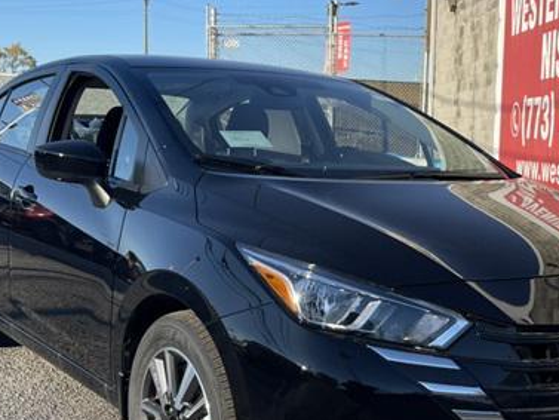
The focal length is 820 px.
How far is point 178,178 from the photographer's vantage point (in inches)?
118

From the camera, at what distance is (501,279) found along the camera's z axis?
242cm

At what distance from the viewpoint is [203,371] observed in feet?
8.37

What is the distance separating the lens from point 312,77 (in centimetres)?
427

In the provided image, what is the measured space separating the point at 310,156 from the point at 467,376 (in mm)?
1479

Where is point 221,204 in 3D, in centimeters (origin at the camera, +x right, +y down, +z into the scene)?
(-19, -2, 278)

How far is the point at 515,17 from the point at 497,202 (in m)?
8.14

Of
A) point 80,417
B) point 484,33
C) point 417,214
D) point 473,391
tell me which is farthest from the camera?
point 484,33

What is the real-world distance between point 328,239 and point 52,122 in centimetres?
202

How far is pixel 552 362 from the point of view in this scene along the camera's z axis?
7.52 feet

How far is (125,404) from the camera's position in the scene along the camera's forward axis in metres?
3.06

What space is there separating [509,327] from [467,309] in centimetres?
13

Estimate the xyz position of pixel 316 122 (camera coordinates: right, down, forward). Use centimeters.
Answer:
(17, -41, 385)

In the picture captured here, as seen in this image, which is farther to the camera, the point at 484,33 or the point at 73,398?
the point at 484,33

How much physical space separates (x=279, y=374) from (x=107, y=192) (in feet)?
4.17

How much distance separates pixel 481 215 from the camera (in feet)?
9.48

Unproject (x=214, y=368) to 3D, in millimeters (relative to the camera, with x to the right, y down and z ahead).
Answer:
(-198, 483, 2506)

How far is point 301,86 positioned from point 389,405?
85.0 inches

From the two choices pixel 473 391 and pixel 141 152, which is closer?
pixel 473 391

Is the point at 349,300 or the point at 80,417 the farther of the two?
the point at 80,417

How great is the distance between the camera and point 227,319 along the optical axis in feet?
8.10

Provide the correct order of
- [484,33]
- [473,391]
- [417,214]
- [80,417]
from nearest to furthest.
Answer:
[473,391] → [417,214] → [80,417] → [484,33]

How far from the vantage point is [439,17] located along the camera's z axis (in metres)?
15.2
